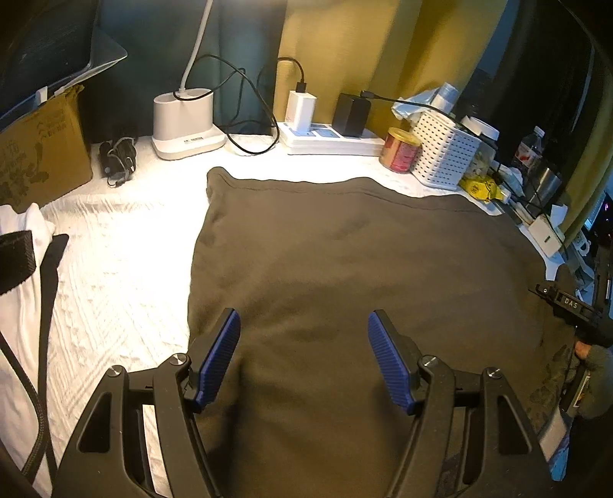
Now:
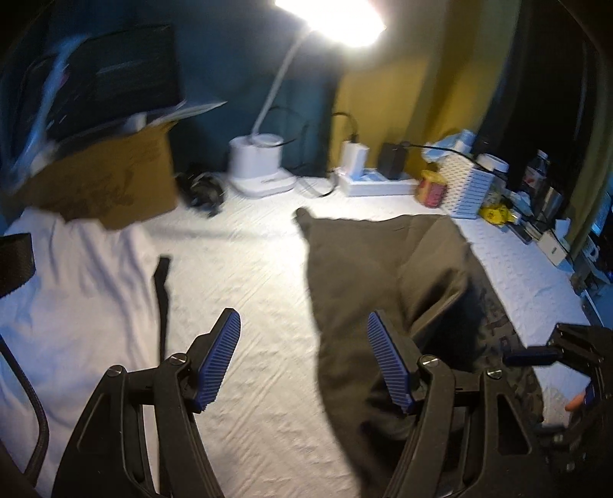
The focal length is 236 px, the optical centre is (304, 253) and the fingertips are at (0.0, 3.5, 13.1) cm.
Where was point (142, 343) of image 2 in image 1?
[25, 334]
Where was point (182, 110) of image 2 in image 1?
[86, 71]
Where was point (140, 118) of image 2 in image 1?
[44, 90]
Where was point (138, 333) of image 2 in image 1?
[23, 323]
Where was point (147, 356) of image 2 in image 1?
[28, 348]
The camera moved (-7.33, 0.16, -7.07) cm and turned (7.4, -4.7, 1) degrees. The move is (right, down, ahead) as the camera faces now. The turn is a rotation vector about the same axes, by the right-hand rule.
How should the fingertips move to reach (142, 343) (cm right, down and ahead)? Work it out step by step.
Match in image 1: (25, 334)
Lens distortion: too large to triangulate
Depth by eye ≈ 14.6 cm
Right of the camera ≈ -13.0 cm
Down from the camera ≈ 7.2 cm
From the fingertips = (right, down, depth) - fingertips = (-13.0, 7.2, 14.6) - (0.0, 3.5, 13.1) = (-13.0, 3.7, 1.5) cm
Would the fingertips close on that exact spot? no
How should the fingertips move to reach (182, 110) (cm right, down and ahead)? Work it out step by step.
Match in image 1: (86, 71)
Lens distortion: too large to triangulate
Depth by eye ≈ 20.8 cm
Right of the camera ≈ -14.1 cm
Down from the camera ≈ -16.6 cm
From the fingertips = (right, down, depth) - fingertips = (-14.1, -16.6, 20.8) - (0.0, 3.5, 13.1) = (-14.1, -20.1, 7.7) cm
Would the fingertips close on that exact spot? no
